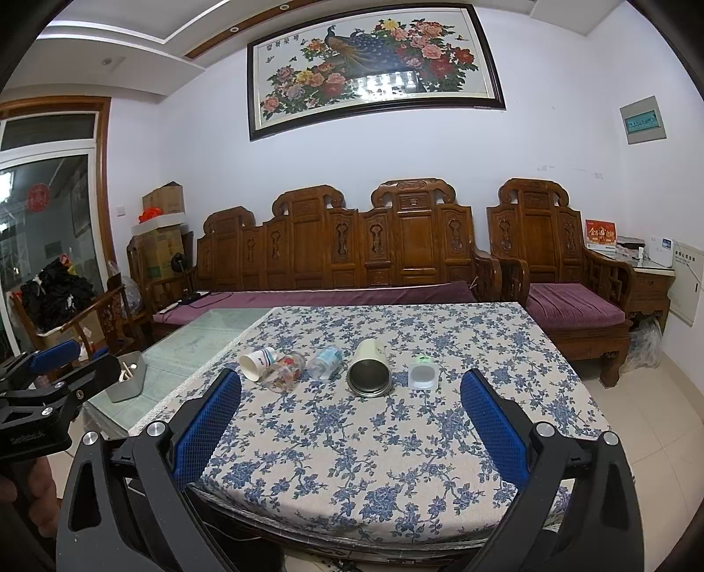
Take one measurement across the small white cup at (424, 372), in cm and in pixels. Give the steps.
Physical size: about 6.2 cm
Edge pixels: (408, 372), (438, 373)
Apparent size = sqrt((438 - 408)^2 + (373 - 372)^2) = 30 px
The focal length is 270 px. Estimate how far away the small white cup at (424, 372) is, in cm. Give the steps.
Distance = focal length * physical size / apparent size = 270 * 6.2 / 30 = 55.8 cm
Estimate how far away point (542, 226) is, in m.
1.351
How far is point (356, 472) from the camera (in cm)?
35.6
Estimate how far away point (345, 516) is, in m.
0.279
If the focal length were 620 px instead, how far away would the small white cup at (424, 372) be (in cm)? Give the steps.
Distance = focal length * physical size / apparent size = 620 * 6.2 / 30 = 128.1 cm
